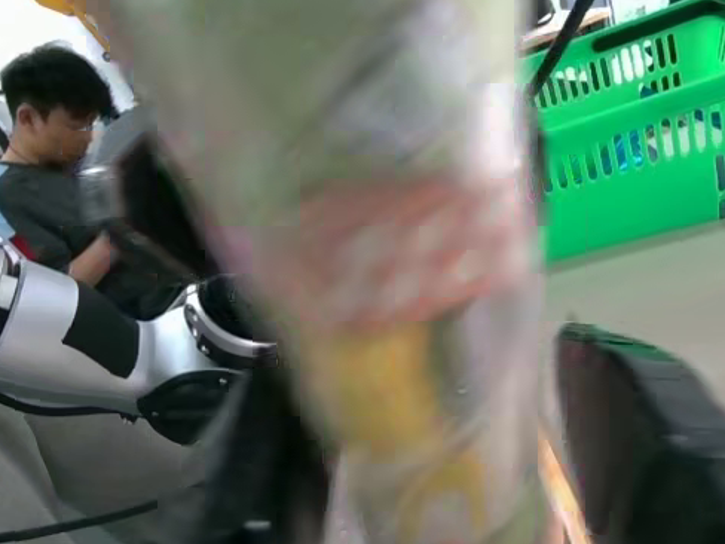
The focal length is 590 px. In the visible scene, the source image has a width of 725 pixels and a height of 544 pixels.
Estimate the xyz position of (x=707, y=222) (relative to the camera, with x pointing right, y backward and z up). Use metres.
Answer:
(0.303, -0.495, 0.044)

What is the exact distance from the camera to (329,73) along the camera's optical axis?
6.0 centimetres

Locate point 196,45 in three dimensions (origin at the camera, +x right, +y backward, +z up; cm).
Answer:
(-1.7, -6.1, 2.3)

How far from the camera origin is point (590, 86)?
735 mm

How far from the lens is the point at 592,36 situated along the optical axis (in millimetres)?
713

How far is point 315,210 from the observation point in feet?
0.219

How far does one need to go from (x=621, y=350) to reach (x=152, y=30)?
6.9cm

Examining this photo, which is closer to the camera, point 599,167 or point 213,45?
point 213,45

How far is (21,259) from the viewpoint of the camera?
0.320 meters

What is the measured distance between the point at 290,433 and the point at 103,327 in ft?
0.940

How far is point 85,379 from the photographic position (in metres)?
0.316

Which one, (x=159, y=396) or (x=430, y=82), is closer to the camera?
(x=430, y=82)

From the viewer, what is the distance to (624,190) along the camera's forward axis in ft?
1.644

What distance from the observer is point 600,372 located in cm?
7.7

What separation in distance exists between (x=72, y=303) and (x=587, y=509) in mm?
304

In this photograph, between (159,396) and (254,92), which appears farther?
(159,396)

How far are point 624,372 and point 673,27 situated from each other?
0.764 metres
